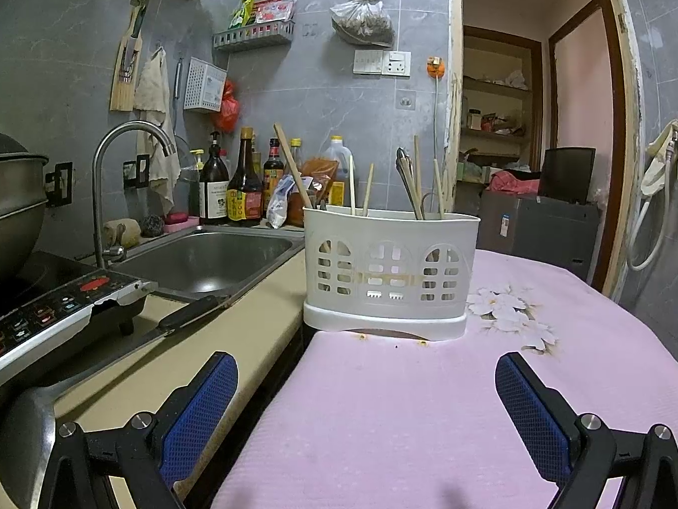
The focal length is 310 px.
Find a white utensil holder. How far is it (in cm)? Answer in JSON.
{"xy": [393, 271], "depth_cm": 29.9}
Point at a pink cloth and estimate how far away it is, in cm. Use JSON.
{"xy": [387, 450], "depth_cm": 17.1}
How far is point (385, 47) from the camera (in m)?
0.748
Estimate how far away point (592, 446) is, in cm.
5.1
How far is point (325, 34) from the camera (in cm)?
75.9
